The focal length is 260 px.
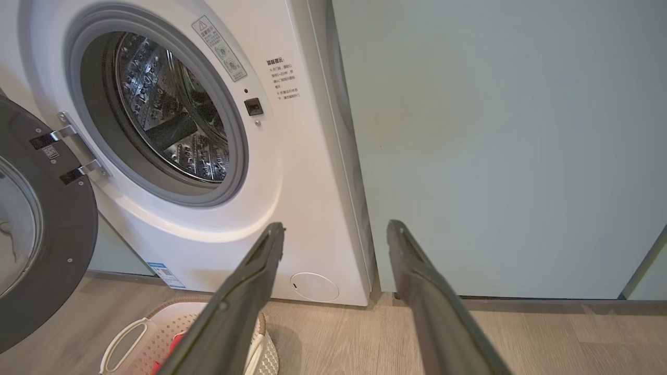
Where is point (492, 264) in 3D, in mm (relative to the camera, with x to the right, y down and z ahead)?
(265, 125, 418)

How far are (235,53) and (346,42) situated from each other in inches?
5.65

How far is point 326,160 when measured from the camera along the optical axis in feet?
1.176

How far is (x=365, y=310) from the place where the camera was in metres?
0.581

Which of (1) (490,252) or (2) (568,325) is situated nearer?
(1) (490,252)

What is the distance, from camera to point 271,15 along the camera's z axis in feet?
0.872

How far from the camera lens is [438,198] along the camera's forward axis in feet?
1.191

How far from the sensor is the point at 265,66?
0.299 meters

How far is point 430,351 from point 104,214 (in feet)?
2.529

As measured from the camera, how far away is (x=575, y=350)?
0.431 m

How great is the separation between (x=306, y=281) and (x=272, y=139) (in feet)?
1.075

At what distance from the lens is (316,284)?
0.549 m

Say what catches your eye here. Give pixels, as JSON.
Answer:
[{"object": "door", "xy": [36, 229]}]

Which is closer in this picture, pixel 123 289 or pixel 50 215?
pixel 50 215

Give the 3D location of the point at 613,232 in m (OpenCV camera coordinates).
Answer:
(0.395, 0.059, 0.338)

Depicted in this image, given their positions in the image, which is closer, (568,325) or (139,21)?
(139,21)

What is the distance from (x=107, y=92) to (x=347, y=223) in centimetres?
50.5

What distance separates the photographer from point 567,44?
0.769 ft
